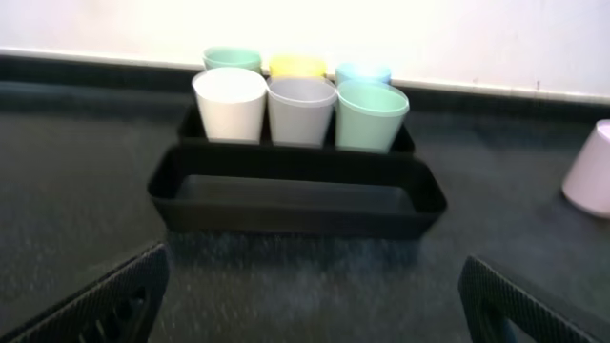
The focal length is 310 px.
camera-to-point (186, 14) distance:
0.436 metres
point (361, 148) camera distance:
0.339 metres
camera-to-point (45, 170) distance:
0.326 metres
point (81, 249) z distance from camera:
0.260 metres
